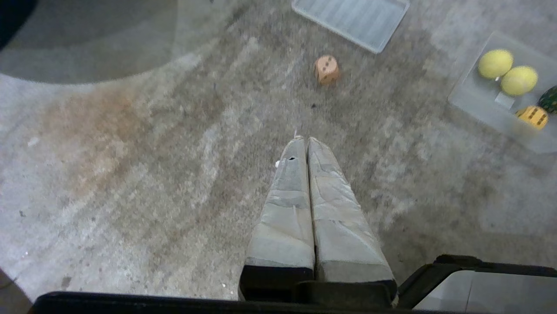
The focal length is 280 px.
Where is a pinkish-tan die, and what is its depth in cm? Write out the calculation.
Location: (326, 70)
Endpoints: (325, 55), (328, 83)
Size in pixels = √((328 - 325)² + (83 - 55)²) = 28 px
Physical size ≈ 6.5 cm
Distance from the camera = focal length · physical size / size in pixels = 280 · 6.5 / 28 = 65.0 cm
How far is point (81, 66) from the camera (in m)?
0.73
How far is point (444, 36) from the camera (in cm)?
73.5
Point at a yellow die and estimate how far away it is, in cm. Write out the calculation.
Location: (533, 117)
Endpoints: (523, 109), (546, 122)
Size in pixels = √((546 - 523)² + (122 - 109)²) = 26 px
Physical size ≈ 5.6 cm
Distance from the camera = focal length · physical size / size in pixels = 280 · 5.6 / 26 = 60.3 cm
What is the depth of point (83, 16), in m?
0.77
